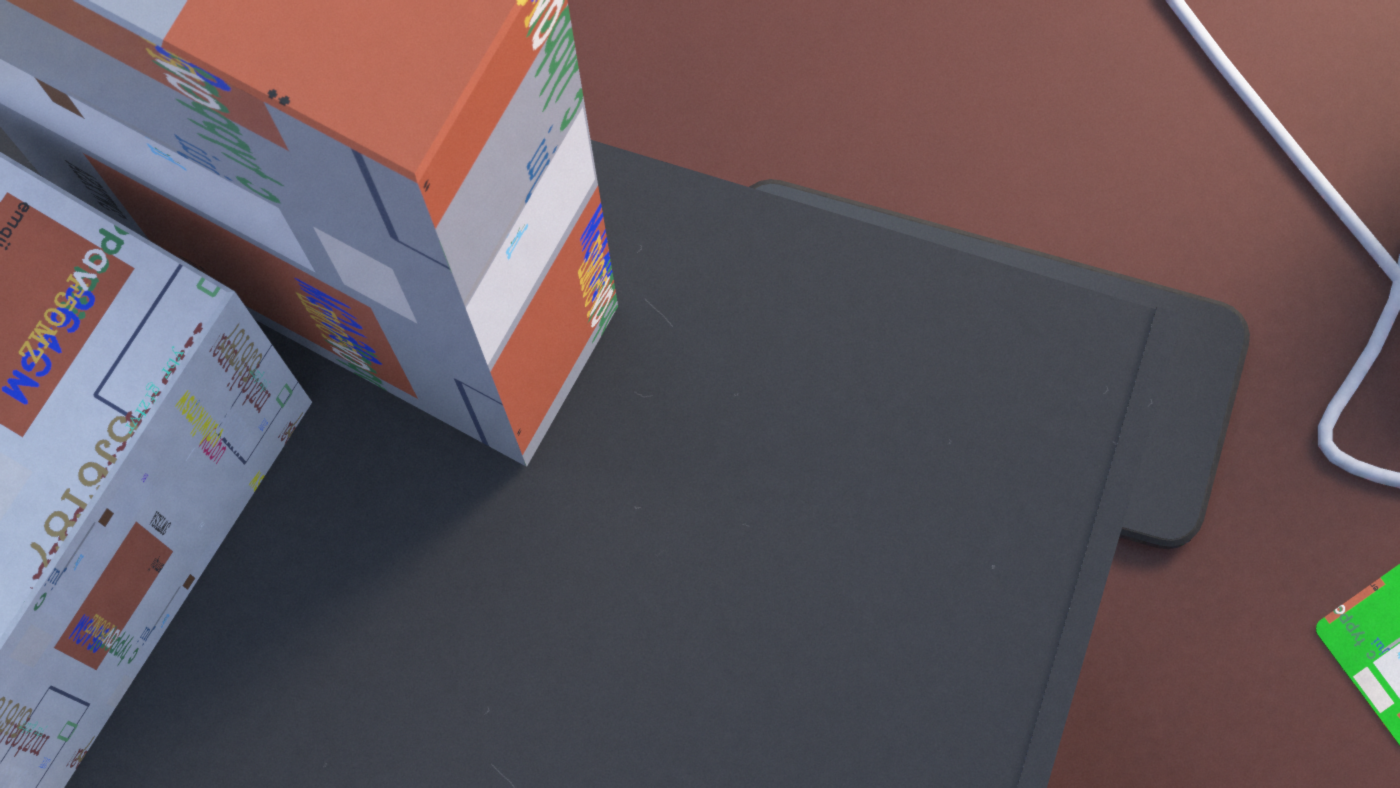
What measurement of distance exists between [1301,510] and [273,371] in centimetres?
43.9

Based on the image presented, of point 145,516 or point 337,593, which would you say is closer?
point 145,516

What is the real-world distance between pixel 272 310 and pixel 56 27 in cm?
14.4

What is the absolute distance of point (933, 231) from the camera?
0.87m

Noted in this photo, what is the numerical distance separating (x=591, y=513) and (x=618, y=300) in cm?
4.1

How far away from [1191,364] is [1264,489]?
0.04m

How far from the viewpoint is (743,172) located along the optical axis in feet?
2.89

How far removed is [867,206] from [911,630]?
1.170 feet

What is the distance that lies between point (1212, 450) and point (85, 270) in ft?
1.55

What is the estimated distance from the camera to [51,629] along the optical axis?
46.1 centimetres

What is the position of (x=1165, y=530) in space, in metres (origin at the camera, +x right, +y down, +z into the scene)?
(0.139, 0.041, 0.846)

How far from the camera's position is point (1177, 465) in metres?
0.85

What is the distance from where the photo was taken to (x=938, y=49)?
2.912 feet

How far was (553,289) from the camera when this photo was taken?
47.0 cm

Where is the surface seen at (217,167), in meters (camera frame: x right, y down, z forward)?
(-0.070, -0.033, 0.411)

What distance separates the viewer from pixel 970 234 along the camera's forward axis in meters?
0.87

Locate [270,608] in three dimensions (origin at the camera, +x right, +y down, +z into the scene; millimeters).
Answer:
(-80, 40, 530)

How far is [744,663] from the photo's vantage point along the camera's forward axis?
52.7 centimetres

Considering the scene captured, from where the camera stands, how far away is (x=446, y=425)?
0.54 meters

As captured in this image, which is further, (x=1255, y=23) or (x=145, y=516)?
(x=1255, y=23)

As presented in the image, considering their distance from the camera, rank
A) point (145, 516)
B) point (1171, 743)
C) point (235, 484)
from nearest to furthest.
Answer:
point (145, 516) < point (235, 484) < point (1171, 743)

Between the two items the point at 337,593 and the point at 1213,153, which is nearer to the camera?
the point at 337,593

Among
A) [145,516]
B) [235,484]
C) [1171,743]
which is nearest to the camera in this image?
[145,516]
